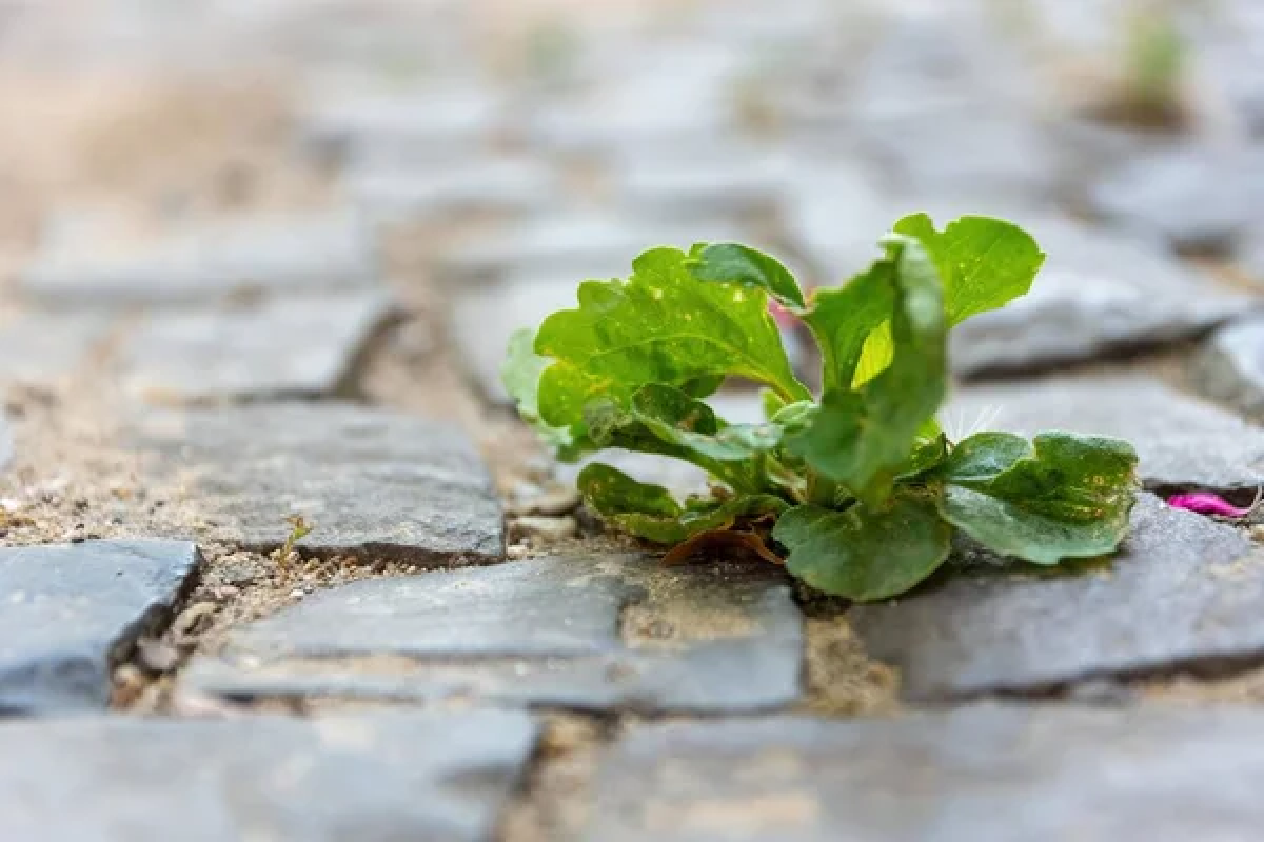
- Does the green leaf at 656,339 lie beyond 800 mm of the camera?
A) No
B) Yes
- A
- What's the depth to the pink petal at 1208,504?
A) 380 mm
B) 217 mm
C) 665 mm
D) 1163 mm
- A
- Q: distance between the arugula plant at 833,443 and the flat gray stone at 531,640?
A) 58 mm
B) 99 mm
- A
